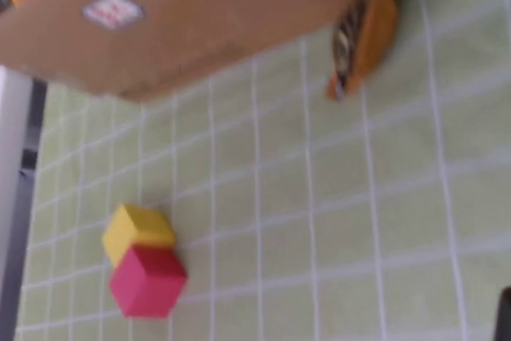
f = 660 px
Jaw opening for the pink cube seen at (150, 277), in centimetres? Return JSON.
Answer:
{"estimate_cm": 5.2}
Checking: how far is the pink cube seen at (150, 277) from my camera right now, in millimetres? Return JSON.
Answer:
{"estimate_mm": 459}
